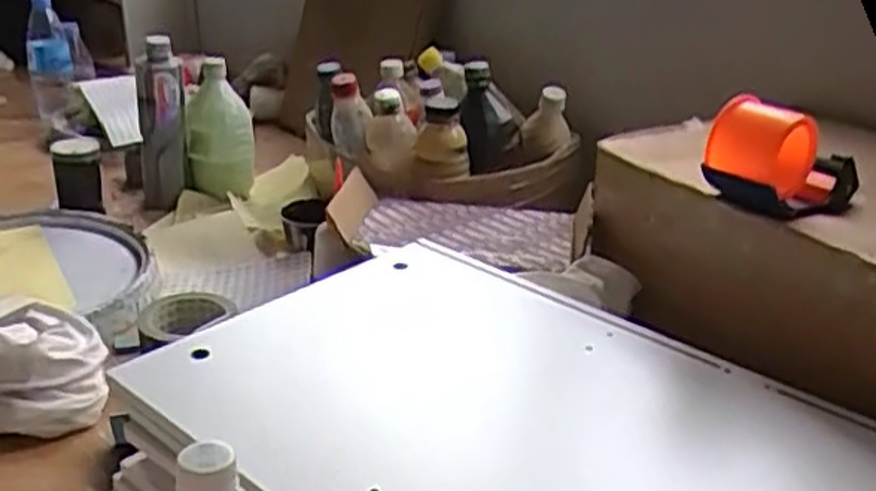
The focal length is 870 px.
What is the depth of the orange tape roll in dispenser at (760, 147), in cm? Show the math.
Endpoints: (710, 128), (814, 163)
Real size ≈ 8.8 cm
Size in pixels = sqrt((814 - 710)^2 + (163 - 128)^2) = 110 px
Depth = focal length * real size / size in pixels = 870 * 8.8 / 110 = 69.6 cm
